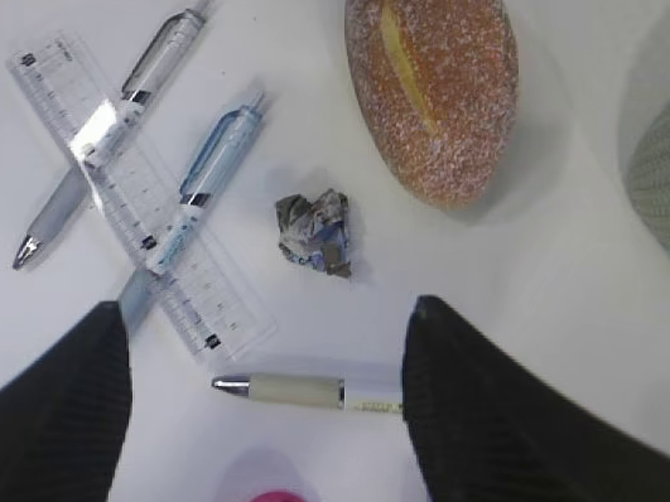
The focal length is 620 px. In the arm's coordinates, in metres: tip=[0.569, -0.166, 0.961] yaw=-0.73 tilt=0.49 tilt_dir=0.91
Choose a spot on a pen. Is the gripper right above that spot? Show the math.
Pen: at (174, 37)
Going straight down, the gripper lands at: (270, 264)
Gap right in the image ≈ -0.042 m
Gap up in the image ≈ 0.104 m
Image right, in the arm's axes = (cos(yaw), sin(yaw)) = (cos(-0.73), sin(-0.73)) = (0.745, -0.667)
Image up, in the arm's axes = (-sin(yaw), cos(yaw)) = (0.667, 0.745)
Move = gap right × image right + gap up × image up = -0.042 × (0.745, -0.667) + 0.104 × (0.667, 0.745) = (0.038, 0.105) m
Goal = tip + move = (0.569, -0.166) + (0.038, 0.105) = (0.607, -0.061) m
Distance to move = √(0.038² + 0.105²) = 0.112 m
Lined up (within 0.02 m)? 0.112 ≥ 0.02, so no
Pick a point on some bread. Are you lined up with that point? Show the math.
Bread: at (433, 58)
Going straight down, the gripper lands at: (270, 264)
Gap right in the image ≈ 0.062 m
Gap up in the image ≈ 0.078 m
Image right, in the arm's axes = (cos(yaw), sin(yaw)) = (cos(-0.73), sin(-0.73)) = (0.745, -0.667)
Image up, in the arm's axes = (-sin(yaw), cos(yaw)) = (0.667, 0.745)
Move = gap right × image right + gap up × image up = 0.062 × (0.745, -0.667) + 0.078 × (0.667, 0.745) = (0.098, 0.017) m
Goal = tip + move = (0.569, -0.166) + (0.098, 0.017) = (0.667, -0.149) m
Distance to move = √(0.098² + 0.017²) = 0.099 m
Lined up (within 0.02 m)? 0.099 ≥ 0.02, so no
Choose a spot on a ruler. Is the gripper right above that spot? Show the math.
Ruler: at (54, 71)
Going straight down, the gripper lands at: (270, 264)
Gap right in the image ≈ -0.098 m
Gap up in the image ≈ 0.090 m
Image right, in the arm's axes = (cos(yaw), sin(yaw)) = (cos(-0.73), sin(-0.73)) = (0.745, -0.667)
Image up, in the arm's axes = (-sin(yaw), cos(yaw)) = (0.667, 0.745)
Move = gap right × image right + gap up × image up = -0.098 × (0.745, -0.667) + 0.090 × (0.667, 0.745) = (-0.013, 0.132) m
Goal = tip + move = (0.569, -0.166) + (-0.013, 0.132) = (0.556, -0.034) m
Distance to move = √((-0.013)² + 0.132²) = 0.133 m
Lined up (within 0.02 m)? 0.133 ≥ 0.02, so no
